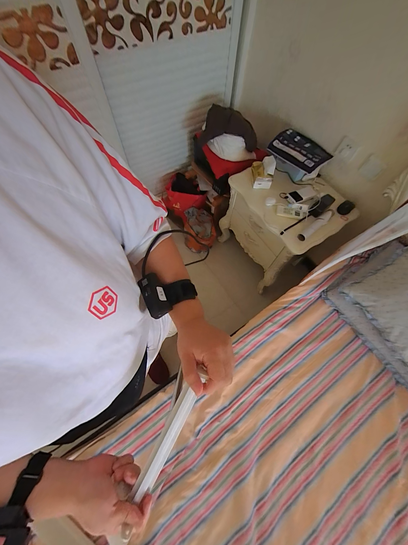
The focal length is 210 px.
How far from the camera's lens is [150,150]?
54.58 inches

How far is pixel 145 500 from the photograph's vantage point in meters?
0.318

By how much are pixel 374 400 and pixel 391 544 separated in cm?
37.8

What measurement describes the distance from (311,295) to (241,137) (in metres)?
0.849

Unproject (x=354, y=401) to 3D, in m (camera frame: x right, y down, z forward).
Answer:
(0.576, 0.490, 0.793)

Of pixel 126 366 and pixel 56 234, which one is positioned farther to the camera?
pixel 126 366

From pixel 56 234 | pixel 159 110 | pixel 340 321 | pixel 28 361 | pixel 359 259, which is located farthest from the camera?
pixel 159 110

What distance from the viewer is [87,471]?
31.1cm

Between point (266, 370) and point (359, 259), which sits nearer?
point (266, 370)

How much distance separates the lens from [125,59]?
2.929 ft

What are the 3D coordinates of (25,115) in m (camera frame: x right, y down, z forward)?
(-0.133, -0.117, 0.155)

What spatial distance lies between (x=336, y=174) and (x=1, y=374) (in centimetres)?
142.0

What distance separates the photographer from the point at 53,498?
0.931ft

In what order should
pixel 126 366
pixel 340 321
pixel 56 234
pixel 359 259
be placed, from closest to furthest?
pixel 56 234 < pixel 126 366 < pixel 340 321 < pixel 359 259

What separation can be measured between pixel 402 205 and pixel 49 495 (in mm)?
1339

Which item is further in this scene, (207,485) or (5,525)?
(207,485)

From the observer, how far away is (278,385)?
0.799 m

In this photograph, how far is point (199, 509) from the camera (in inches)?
25.25

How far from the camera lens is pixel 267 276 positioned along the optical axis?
133.5cm

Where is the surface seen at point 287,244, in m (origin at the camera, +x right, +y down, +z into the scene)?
(0.408, -0.136, 1.011)

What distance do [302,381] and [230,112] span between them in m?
1.261

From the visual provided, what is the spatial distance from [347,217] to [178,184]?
1150 mm

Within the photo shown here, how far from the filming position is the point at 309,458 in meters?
0.723
